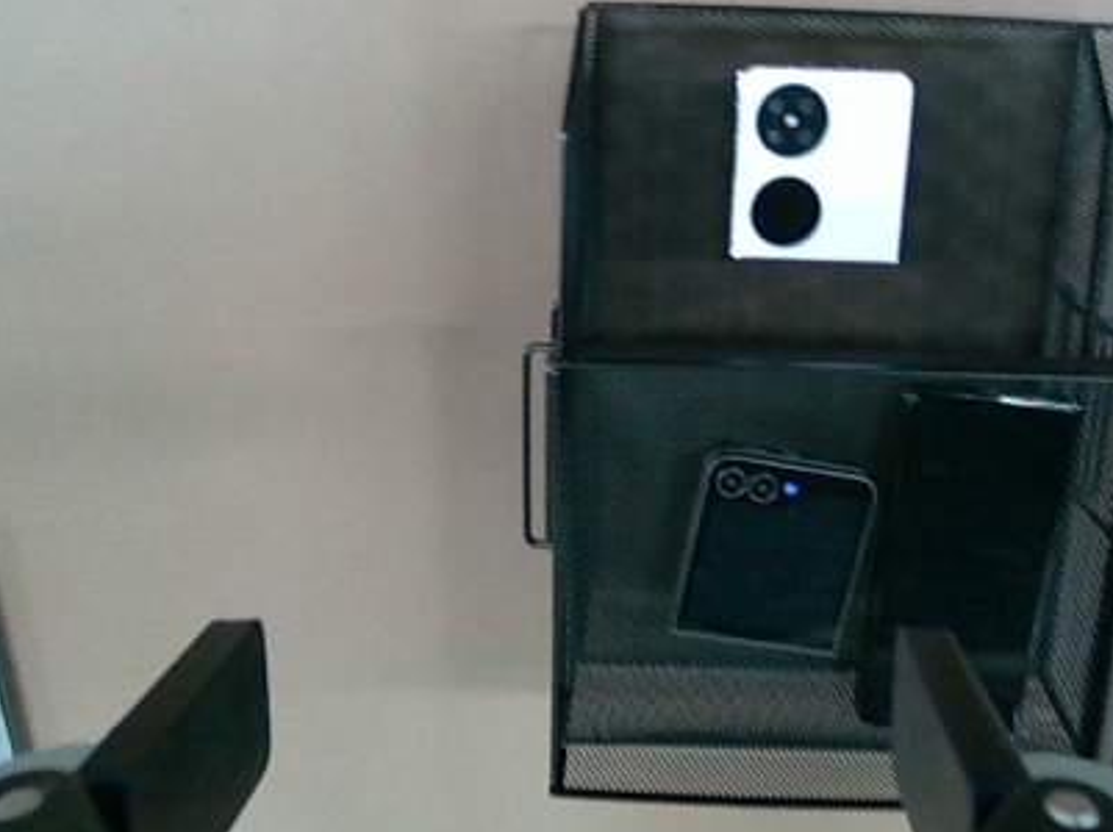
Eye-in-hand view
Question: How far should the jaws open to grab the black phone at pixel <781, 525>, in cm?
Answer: The breadth of the black phone at pixel <781, 525> is about 7.2 cm.

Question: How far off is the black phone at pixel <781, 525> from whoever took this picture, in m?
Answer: The camera sees the black phone at pixel <781, 525> at a depth of 0.443 m.

